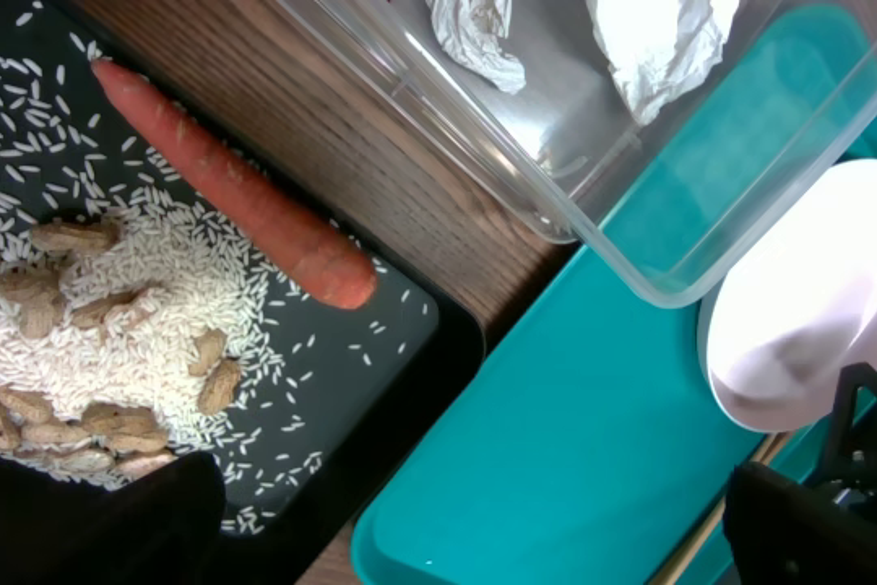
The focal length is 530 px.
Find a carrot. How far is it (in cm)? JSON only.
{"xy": [306, 249], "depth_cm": 21.2}
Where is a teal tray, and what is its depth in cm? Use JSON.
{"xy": [556, 486], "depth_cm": 34.1}
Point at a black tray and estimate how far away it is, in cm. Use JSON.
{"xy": [25, 502], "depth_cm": 22.8}
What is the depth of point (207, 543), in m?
0.09
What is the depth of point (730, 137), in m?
0.29
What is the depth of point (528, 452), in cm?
32.3
